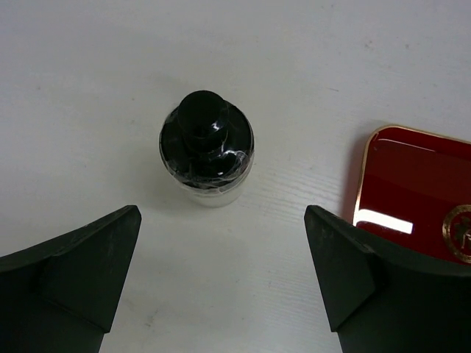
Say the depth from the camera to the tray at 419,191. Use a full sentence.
The range from the camera to the tray at 419,191 is 276 mm.
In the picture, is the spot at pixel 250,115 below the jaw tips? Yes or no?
No.
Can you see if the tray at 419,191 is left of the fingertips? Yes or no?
no
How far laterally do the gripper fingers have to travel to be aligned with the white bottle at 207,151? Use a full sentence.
In the left-right direction, the white bottle at 207,151 is displaced from the claw by 7 mm to the left.
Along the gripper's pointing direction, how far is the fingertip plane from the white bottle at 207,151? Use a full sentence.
The approach-axis offset between the TCP and the white bottle at 207,151 is 31 mm.
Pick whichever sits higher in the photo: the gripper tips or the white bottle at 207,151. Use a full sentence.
In the photo, the white bottle at 207,151 appears higher than the gripper tips.
